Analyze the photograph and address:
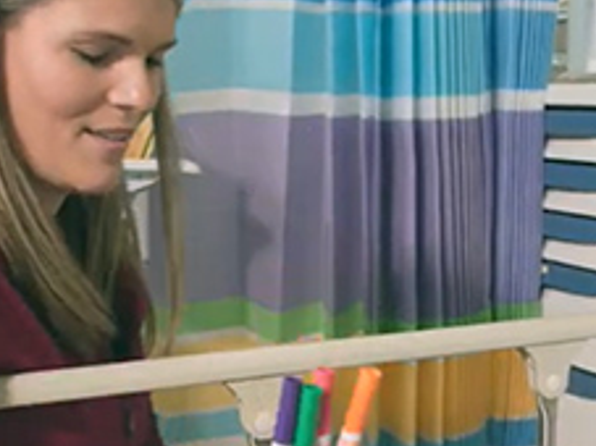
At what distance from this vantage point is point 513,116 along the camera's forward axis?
177 centimetres

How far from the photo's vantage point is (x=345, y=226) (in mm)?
1723

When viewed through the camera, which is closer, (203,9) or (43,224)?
(43,224)

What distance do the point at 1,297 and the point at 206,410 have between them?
41 centimetres

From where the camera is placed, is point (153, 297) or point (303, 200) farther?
point (303, 200)

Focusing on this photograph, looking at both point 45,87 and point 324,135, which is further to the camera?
point 324,135

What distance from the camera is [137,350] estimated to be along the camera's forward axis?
45.0 inches

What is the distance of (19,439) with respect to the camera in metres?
0.98

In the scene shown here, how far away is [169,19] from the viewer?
1.05 m

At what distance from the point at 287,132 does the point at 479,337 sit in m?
0.72

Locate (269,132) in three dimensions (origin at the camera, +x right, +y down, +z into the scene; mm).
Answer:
(-36, -128, 1689)

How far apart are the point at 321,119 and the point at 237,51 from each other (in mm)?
148

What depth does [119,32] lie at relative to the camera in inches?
39.5

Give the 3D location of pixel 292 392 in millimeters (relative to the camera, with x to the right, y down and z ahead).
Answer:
(-2, 108, 744)

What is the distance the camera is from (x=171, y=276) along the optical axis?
54.1 inches

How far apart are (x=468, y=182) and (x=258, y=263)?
0.34 metres

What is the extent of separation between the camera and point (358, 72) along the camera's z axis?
168 centimetres

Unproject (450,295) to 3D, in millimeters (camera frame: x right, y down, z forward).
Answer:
(234, 111, 1767)

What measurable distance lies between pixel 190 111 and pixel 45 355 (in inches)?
29.1

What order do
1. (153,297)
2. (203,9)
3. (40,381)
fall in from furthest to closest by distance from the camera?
1. (203,9)
2. (153,297)
3. (40,381)

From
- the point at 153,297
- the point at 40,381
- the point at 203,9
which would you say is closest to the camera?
the point at 40,381

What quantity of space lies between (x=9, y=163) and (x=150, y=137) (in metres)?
0.33

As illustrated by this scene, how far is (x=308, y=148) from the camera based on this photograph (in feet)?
5.58
